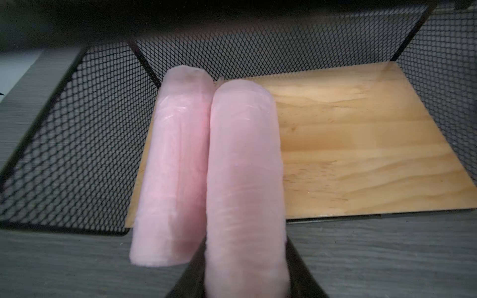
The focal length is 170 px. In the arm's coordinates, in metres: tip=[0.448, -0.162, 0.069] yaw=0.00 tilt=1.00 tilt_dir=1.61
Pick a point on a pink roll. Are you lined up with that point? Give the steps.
Pink roll: at (169, 224)
Where the gripper would land if it went straight down: (243, 237)
Gap right in the picture ~ -0.039 m
Gap up in the picture ~ 0.006 m
Picture right, in the arm's axes = (cos(yaw), sin(yaw)) = (cos(0.00), sin(0.00)) = (1.000, 0.000)
Picture up, in the arm's axes = (-sin(yaw), cos(yaw)) = (0.000, 1.000)
Move = gap right * picture right + gap up * picture up = -0.039 * (1.000, 0.000) + 0.006 * (0.000, 1.000) = (-0.039, 0.006) m
New position = tip + move = (0.448, -0.162) + (-0.039, 0.006) = (0.409, -0.156) m
Distance to move = sqrt((-0.039)**2 + 0.006**2) = 0.039 m
Lined up (within 0.02 m)? 0.039 >= 0.02, so no
